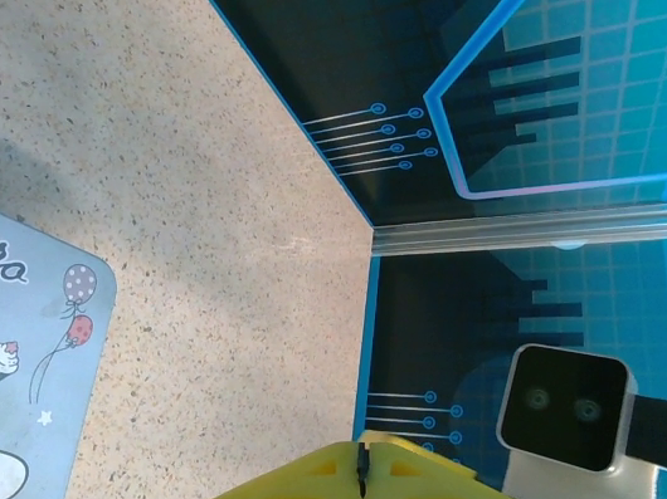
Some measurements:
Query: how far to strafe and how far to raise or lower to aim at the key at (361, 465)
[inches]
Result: 0.0 inches to the left, 0.4 inches up.
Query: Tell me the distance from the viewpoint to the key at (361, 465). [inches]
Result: 3.1 inches.
